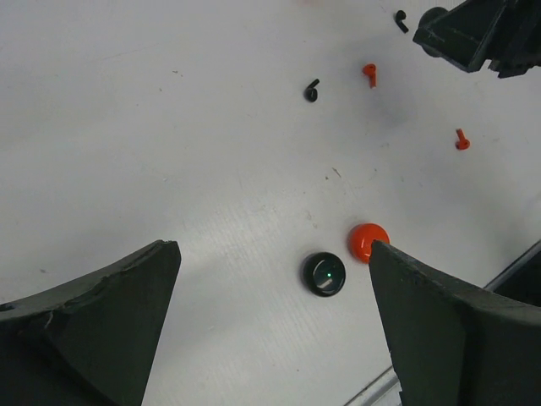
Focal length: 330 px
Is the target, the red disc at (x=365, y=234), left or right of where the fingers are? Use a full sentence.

From the hand's current position, the red disc at (x=365, y=234) is to the right.

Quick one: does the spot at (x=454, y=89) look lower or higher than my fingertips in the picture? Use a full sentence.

The spot at (x=454, y=89) is higher in the picture.

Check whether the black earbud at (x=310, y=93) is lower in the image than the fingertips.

No.

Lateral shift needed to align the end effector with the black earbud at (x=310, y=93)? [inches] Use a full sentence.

The sideways correction needed to align the end effector with the black earbud at (x=310, y=93) is 1.8 inches to the right.

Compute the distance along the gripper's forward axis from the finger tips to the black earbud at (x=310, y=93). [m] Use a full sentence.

Measured along the approach axis, the fingertips are short of the black earbud at (x=310, y=93) by 0.282 metres.

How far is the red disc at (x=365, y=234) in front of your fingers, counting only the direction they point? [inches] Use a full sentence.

For the fingertips to be even with the red disc at (x=365, y=234), the arm must advance 5.5 inches.

